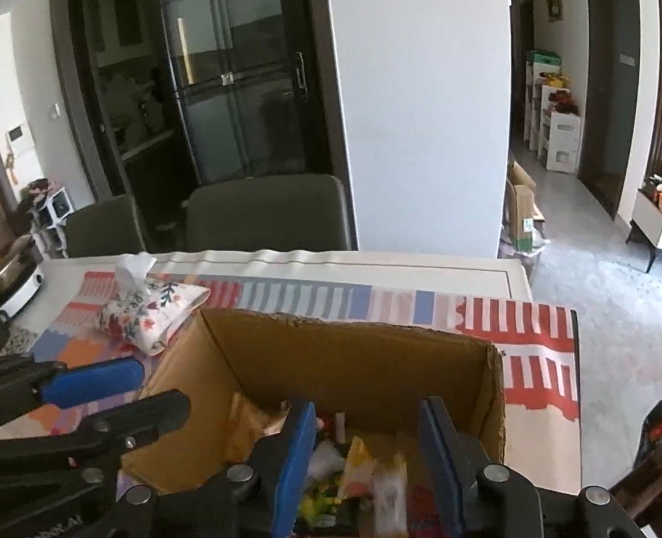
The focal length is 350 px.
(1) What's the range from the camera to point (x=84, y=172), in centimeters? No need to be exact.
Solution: Roughly 166 cm
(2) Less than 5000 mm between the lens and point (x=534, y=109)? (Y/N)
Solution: Y
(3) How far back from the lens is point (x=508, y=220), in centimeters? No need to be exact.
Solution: Roughly 133 cm
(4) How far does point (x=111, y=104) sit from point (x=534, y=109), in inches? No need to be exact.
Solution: Roughly 156 in
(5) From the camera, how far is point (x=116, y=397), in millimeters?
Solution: Roughly 403 mm
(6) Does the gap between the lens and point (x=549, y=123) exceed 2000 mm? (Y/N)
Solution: Y
